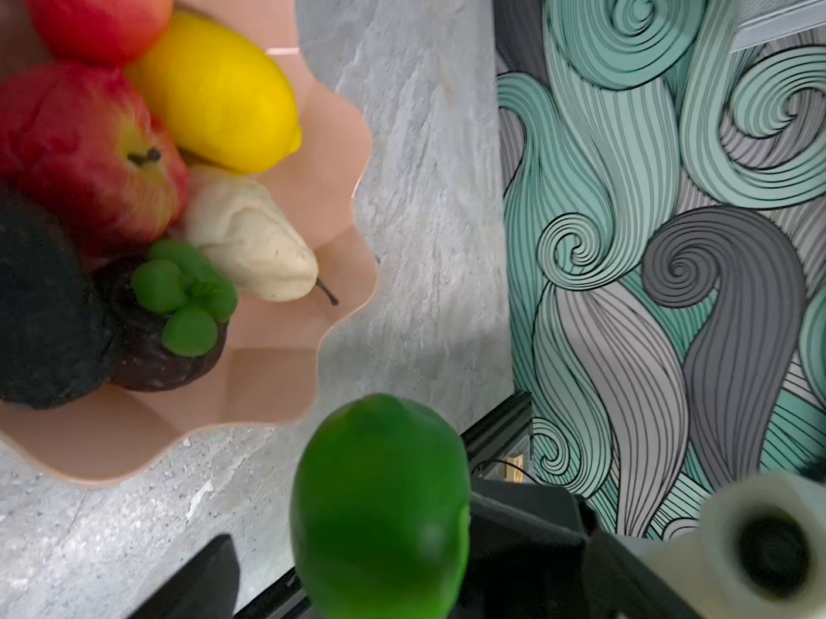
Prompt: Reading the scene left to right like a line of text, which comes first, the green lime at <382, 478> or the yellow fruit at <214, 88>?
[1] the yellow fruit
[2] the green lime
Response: [1] the yellow fruit

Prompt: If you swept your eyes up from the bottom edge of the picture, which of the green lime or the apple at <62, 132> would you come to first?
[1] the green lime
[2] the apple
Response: [1] the green lime

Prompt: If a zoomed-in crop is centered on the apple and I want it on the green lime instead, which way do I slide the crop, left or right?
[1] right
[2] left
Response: [1] right

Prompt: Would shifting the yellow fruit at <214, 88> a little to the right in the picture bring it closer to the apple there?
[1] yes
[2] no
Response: [2] no

